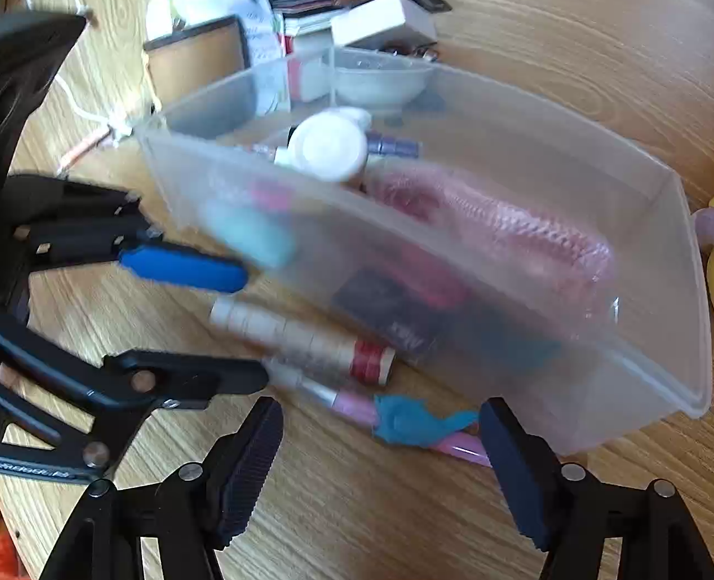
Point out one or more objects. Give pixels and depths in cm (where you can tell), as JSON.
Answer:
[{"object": "clear plastic box", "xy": [683, 284]}, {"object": "white bottle", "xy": [329, 146], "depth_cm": 11.4}, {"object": "white bowl", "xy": [379, 79], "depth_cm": 21.8}, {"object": "brown cup", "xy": [197, 57], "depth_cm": 21.5}, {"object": "teal ornament", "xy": [418, 422], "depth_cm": 11.4}, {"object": "red cap", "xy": [371, 362], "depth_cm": 12.7}]

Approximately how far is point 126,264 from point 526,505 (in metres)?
0.161

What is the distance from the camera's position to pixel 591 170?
0.531ft

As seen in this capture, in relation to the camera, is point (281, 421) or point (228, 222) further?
point (228, 222)

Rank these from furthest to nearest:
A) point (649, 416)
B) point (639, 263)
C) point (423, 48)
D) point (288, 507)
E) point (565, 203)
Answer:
point (423, 48)
point (565, 203)
point (639, 263)
point (288, 507)
point (649, 416)

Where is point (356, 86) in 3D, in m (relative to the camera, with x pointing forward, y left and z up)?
(0.239, 0.003, 0.163)

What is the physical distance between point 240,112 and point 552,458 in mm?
236

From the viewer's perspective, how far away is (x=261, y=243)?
147mm

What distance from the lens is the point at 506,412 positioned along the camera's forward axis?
0.305 ft

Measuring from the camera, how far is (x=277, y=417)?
0.102m

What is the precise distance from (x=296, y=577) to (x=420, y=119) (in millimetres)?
271

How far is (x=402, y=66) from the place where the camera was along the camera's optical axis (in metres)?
0.195

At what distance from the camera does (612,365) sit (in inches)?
2.50

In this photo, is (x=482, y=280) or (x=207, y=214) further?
(x=207, y=214)

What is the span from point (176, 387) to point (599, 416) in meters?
0.133

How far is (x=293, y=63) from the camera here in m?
0.200

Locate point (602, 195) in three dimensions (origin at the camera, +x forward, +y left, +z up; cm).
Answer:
(16.7, -15.0, 6.3)

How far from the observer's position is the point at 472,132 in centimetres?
20.3
